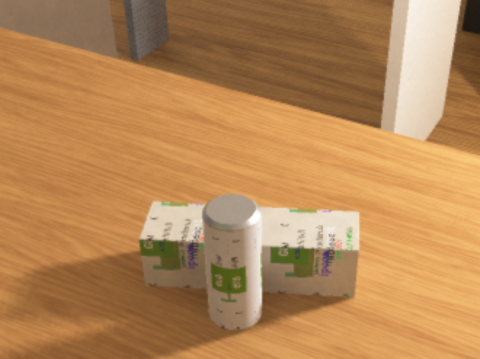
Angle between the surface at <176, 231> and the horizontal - 0 deg
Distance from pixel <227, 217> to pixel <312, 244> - 115 millimeters
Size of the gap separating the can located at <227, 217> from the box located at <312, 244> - 7 millimeters
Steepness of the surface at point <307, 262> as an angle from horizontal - 90 deg
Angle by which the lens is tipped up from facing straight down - 55 deg
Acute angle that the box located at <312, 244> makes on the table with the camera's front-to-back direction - 82 deg
